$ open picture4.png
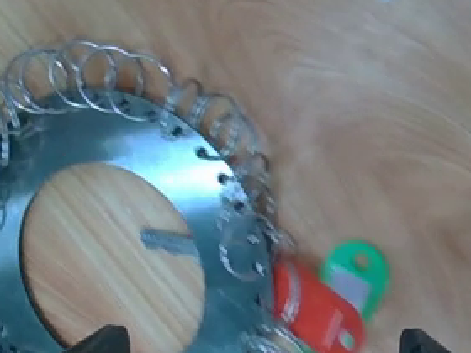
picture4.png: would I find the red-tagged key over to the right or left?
Right
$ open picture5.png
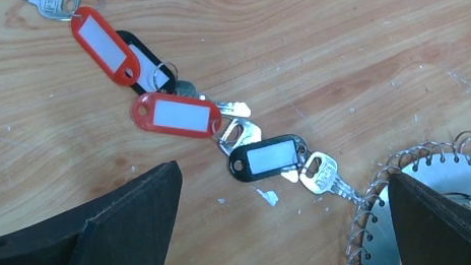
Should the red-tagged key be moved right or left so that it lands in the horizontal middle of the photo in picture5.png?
Right
